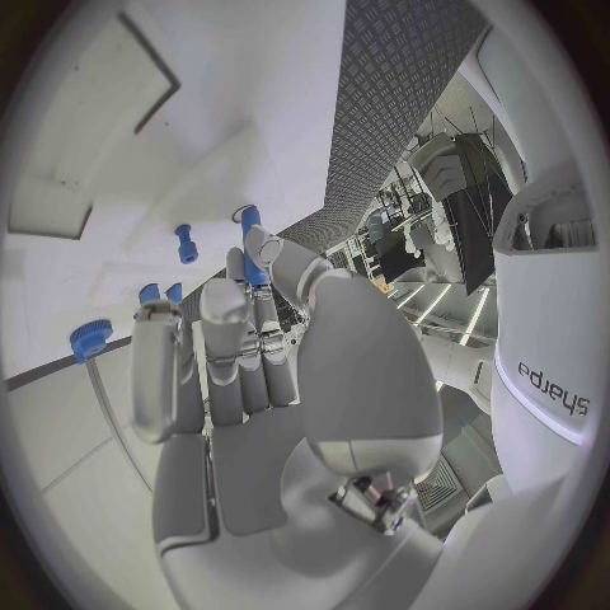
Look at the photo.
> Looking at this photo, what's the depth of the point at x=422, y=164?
Approx. 102.7cm.
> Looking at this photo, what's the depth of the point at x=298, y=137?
Approx. 9.1cm.
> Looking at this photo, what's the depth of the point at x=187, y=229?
Approx. 10.2cm.
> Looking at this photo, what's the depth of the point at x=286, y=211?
Approx. 17.9cm.
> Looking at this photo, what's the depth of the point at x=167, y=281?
Approx. 15.3cm.
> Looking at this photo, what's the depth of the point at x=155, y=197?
Approx. 6.6cm.
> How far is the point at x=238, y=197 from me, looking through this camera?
Approx. 11.2cm.
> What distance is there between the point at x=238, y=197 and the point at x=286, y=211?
Approx. 7.6cm.
